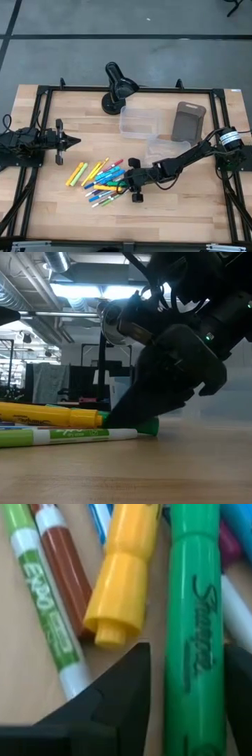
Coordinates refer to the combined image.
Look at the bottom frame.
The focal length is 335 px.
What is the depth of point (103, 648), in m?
0.117
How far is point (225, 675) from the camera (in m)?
0.099
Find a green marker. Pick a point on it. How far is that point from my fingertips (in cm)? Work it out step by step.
Where the fingertips would meet: pixel (185, 668), depth: about 10.9 cm
Green marker: pixel (192, 620), depth: about 10.0 cm
Forward = object depth - fingertip depth = 10.0 - 10.9 = -0.9 cm
Right of the fingertips: about 0.2 cm
Down from the fingertips: about -1.6 cm
Distance = sqrt(forward^2 + right^2 + down^2) = sqrt((-0.9)^2 + 0.2^2 + (-1.6)^2) = 1.8 cm
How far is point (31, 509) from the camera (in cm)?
13.8
